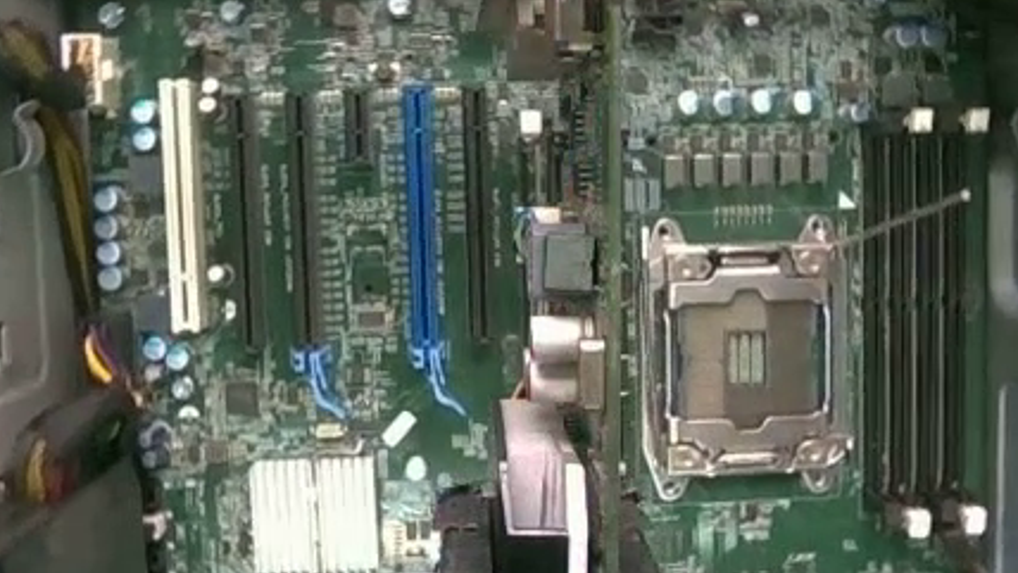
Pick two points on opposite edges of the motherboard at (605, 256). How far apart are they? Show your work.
True span ≈ 31.7 cm
Edge pixels: (99, 258), (981, 255)
Span in the image = sqrt((981 - 99)^2 + (258 - 255)^2) = 882 px
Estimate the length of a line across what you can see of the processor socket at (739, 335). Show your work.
True span ≈ 8.4 cm
Edge pixels: (735, 244), (747, 474)
Span in the image = sqrt((747 - 735)^2 + (474 - 244)^2) = 230 px
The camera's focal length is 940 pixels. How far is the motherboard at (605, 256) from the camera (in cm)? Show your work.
Distance from the camera = focal length * true span / span in the image = 940 * 31.7 / 882 = 33.8 cm
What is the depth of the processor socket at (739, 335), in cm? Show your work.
Distance from the camera = focal length * true span / span in the image = 940 * 8.4 / 230 = 34.3 cm
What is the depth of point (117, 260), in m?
0.326
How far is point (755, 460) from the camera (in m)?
0.340
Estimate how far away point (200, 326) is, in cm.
32.0
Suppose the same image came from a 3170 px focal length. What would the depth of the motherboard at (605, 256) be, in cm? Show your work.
Distance from the camera = focal length * true span / span in the image = 3170 * 31.7 / 882 = 113.9 cm
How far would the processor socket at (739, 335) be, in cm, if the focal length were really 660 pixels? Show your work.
Distance from the camera = focal length * true span / span in the image = 660 * 8.4 / 230 = 24.1 cm
